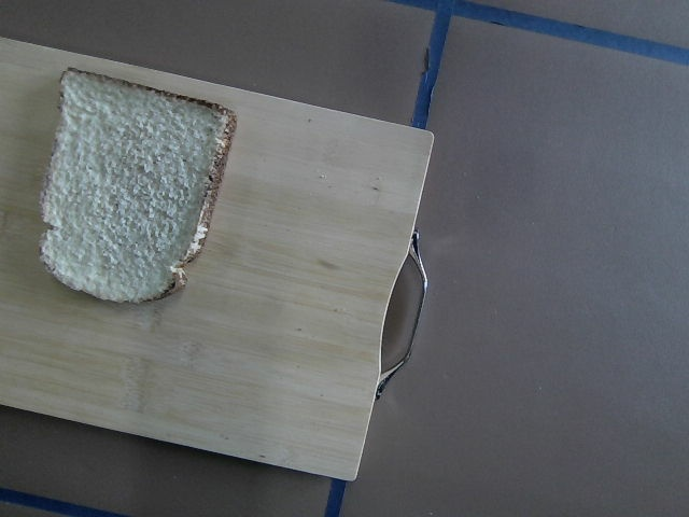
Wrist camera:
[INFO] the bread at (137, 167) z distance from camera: 32.5 centimeters
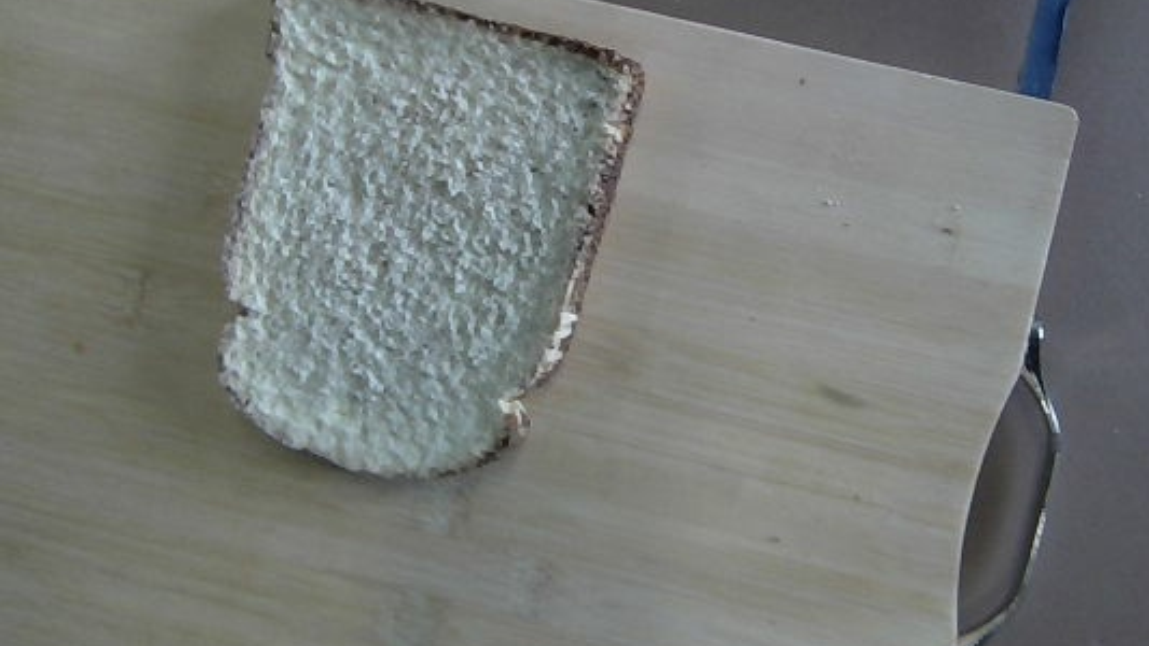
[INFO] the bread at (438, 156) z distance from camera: 29.8 centimeters
